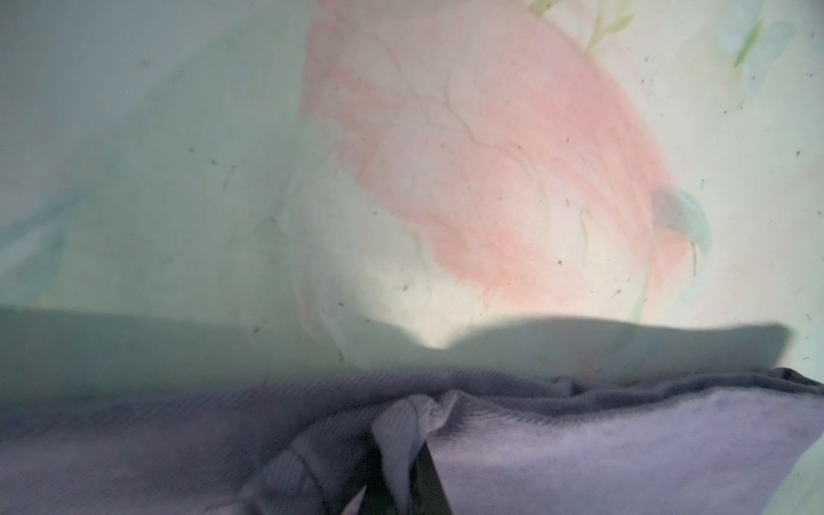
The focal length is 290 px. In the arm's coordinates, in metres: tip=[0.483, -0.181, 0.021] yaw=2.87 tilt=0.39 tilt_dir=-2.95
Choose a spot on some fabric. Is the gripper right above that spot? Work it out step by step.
Fabric: at (693, 444)
Where the gripper would land: (392, 420)
Error right in the image ≈ 0.154 m
Error up in the image ≈ -0.044 m
Image right, in the arm's axes = (cos(yaw), sin(yaw)) = (cos(2.87), sin(2.87)) = (-0.963, 0.268)
Image up, in the arm's axes = (-sin(yaw), cos(yaw)) = (-0.268, -0.963)
Move = error right * image right + error up * image up = 0.154 * (-0.963, 0.268) + (-0.044) * (-0.268, -0.963) = (-0.137, 0.084) m
New position = tip + move = (0.483, -0.181) + (-0.137, 0.084) = (0.346, -0.097) m
Length of the move = sqrt((-0.137)^2 + 0.084^2) = 0.161 m
Lined up (within 0.02 m)? 0.161 >= 0.02, so no
